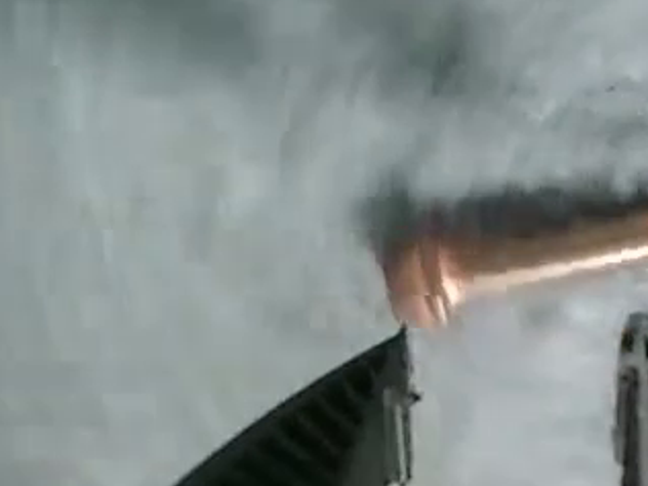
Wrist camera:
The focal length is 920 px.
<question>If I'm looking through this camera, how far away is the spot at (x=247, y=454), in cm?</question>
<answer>10.8 cm</answer>
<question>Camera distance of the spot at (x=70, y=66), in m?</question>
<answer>0.156 m</answer>
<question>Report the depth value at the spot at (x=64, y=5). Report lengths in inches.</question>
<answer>6.0 in</answer>
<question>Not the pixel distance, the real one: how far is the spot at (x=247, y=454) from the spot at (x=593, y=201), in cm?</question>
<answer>7.5 cm</answer>
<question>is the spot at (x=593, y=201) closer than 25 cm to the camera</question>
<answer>Yes</answer>
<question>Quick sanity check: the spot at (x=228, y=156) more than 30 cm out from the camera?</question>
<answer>No</answer>
